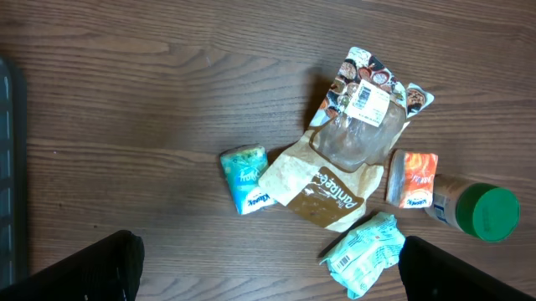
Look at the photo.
### From the camera, how far is the orange snack bag seen at column 412, row 174, in cm? Format: JSON
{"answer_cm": 35.1}

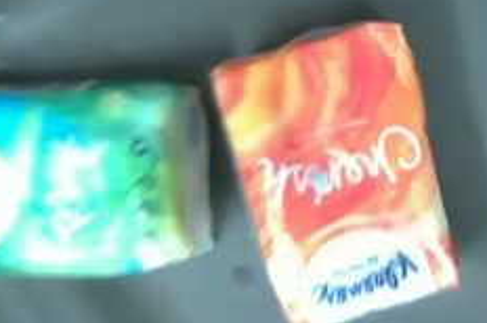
### From the camera, how far is the packet seen at column 66, row 164, in cm? Format: JSON
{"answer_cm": 18.6}

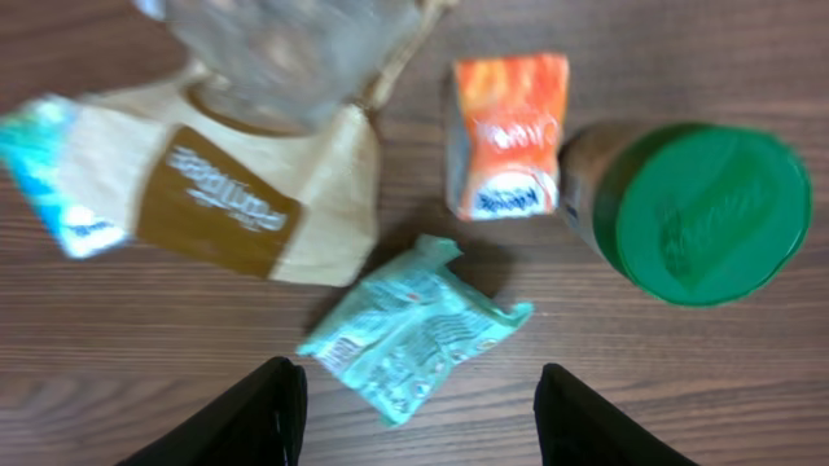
### From the camera, how far is the orange snack bag seen at column 508, row 102, in cm? Format: JSON
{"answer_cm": 18.7}

